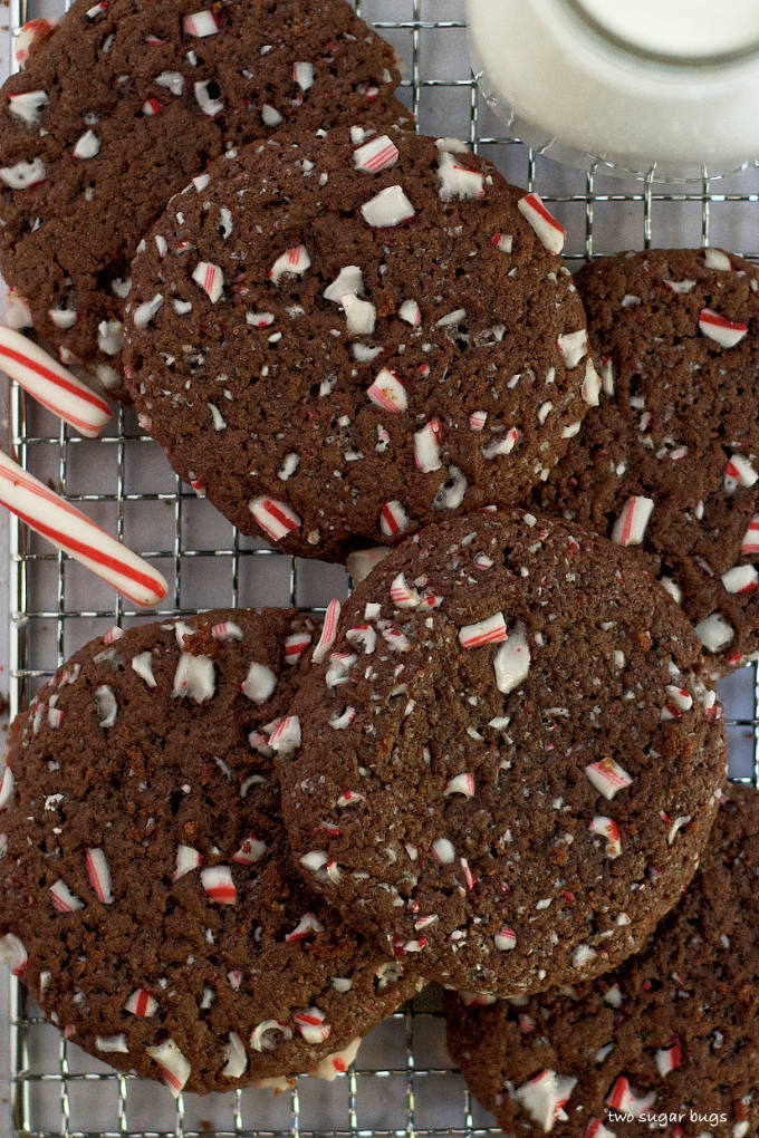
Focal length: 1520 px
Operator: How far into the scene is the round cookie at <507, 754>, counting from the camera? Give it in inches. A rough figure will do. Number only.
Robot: 9
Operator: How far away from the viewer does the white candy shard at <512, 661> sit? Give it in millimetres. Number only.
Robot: 237
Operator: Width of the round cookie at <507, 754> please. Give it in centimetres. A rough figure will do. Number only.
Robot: 7
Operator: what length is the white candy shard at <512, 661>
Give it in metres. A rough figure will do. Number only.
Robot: 0.01
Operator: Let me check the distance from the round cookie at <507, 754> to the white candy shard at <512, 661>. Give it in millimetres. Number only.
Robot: 15
